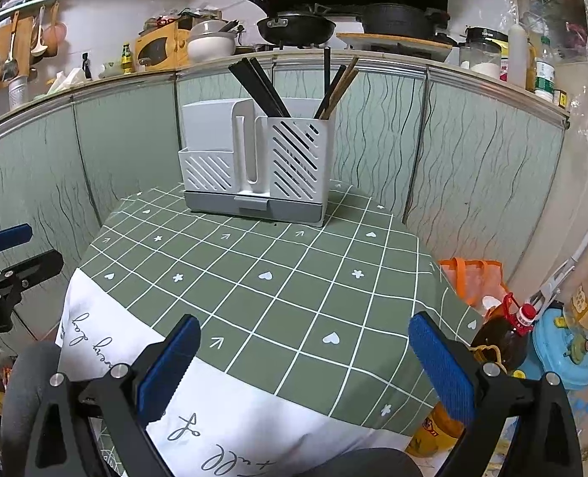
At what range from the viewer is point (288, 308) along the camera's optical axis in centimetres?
26.3

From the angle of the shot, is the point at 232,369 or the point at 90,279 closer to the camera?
the point at 232,369

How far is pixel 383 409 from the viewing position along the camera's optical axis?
200 millimetres

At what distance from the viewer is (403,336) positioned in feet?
0.748

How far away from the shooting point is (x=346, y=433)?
18.0cm

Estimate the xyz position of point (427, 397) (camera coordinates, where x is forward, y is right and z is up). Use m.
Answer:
(0.236, 0.158, -0.189)

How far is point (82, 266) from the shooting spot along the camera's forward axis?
300mm

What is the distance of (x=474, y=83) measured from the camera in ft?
1.468

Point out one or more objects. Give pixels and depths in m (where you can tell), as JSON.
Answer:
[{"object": "white slotted utensil holder", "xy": [255, 166], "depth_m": 0.369}, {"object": "green checked cloth", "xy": [263, 280], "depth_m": 0.295}, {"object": "orange bag", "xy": [469, 280], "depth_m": 0.579}, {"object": "blue lid", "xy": [564, 361]}, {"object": "oil bottle", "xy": [503, 339], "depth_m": 0.399}]

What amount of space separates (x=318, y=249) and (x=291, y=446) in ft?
0.802

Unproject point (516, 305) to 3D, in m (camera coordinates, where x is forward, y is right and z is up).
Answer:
(0.419, 0.515, -0.152)

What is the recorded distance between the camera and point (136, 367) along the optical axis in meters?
0.068

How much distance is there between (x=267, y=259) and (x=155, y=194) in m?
0.333

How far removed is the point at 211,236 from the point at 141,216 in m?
0.174

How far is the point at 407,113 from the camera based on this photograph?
586mm

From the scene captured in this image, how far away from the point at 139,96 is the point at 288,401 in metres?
1.007

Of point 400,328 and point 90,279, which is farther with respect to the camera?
point 90,279
